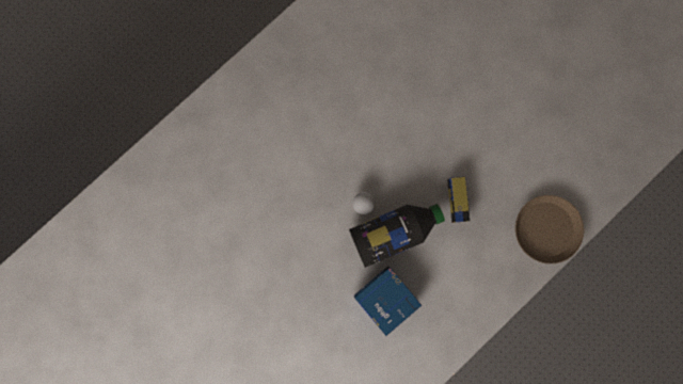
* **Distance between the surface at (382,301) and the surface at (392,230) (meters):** 0.108 meters
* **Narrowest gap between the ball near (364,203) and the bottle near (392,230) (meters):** 0.012 meters
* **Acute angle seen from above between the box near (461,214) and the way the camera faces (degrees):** 7 degrees
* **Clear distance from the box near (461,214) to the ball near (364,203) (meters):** 0.121 meters
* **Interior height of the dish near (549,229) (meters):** 0.013 meters
